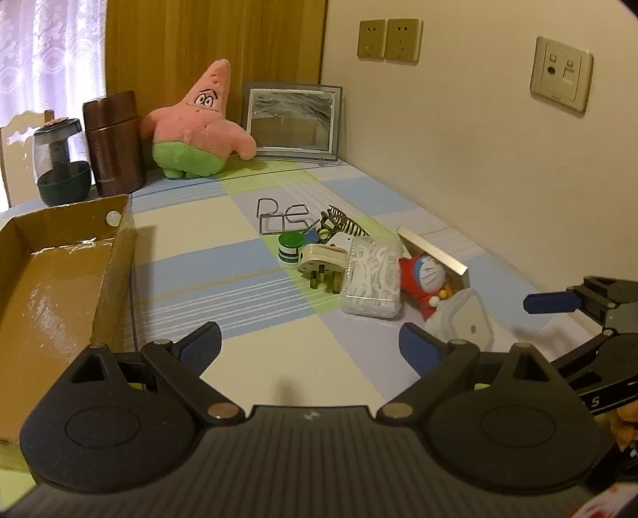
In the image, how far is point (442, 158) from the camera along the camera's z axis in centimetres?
44.1

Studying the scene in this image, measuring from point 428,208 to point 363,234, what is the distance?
0.590 feet

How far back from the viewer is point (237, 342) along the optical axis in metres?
0.25

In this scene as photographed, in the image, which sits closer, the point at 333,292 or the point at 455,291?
the point at 455,291

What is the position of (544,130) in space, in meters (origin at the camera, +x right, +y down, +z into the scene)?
(0.301, -0.159, 0.273)

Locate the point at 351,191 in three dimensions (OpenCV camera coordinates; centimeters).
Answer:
(7.2, -11.1, 53.1)

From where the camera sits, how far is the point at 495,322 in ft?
0.93

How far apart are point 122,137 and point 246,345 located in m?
0.45

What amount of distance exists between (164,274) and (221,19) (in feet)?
1.77

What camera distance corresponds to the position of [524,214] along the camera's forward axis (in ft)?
1.10

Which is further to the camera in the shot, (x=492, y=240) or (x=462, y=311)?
(x=492, y=240)

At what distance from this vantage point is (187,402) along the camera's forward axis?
6.2cm

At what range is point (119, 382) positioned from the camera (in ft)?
0.20

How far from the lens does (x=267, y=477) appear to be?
41 mm

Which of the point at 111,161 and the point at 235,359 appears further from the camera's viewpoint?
the point at 111,161

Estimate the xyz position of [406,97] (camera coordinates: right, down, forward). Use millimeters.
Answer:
(171, -281, 466)

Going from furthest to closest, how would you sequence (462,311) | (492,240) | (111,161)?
1. (111,161)
2. (492,240)
3. (462,311)

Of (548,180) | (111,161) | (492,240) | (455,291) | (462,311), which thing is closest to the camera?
(462,311)

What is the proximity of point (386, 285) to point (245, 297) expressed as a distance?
14.1 centimetres

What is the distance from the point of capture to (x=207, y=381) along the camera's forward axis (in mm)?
214

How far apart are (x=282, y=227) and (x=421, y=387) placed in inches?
13.90

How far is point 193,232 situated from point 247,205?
0.346 feet

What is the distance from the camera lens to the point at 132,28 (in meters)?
0.38
